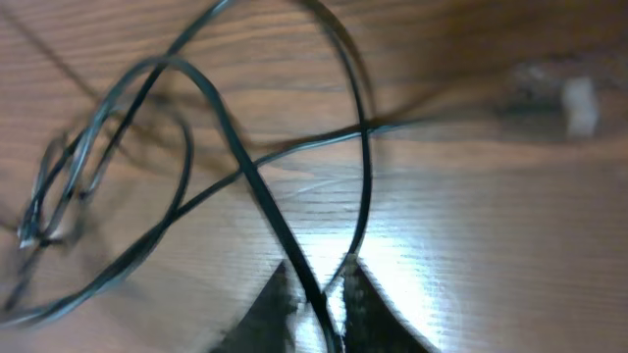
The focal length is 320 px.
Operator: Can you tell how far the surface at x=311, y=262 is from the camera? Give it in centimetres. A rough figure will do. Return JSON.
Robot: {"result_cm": 20}
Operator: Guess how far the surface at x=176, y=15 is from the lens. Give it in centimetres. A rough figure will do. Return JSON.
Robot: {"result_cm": 19}
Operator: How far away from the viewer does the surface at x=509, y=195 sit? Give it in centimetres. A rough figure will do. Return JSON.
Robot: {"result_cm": 15}
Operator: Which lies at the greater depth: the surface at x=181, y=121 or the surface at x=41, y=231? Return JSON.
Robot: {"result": "surface at x=41, y=231"}
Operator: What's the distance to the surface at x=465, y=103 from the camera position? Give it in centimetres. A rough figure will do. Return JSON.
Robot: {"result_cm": 15}
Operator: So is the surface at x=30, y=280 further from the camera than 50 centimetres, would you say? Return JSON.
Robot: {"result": false}
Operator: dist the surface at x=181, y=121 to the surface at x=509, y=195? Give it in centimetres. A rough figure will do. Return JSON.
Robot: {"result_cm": 19}
